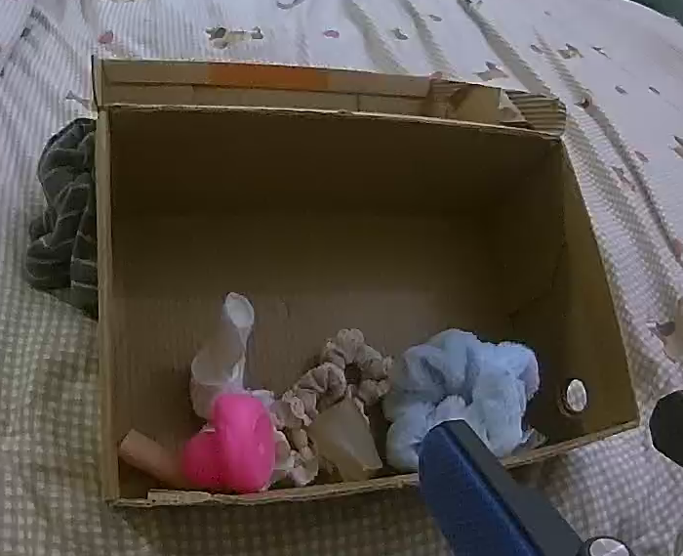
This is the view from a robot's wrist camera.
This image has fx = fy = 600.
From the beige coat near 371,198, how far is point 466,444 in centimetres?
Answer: There isn't a beige coat in this view.
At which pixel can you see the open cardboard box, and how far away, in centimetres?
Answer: 333,178, 36.3 cm
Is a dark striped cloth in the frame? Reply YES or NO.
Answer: YES.
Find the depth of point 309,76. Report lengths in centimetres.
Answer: 48.1 cm.
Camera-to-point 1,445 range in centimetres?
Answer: 28.2 cm.
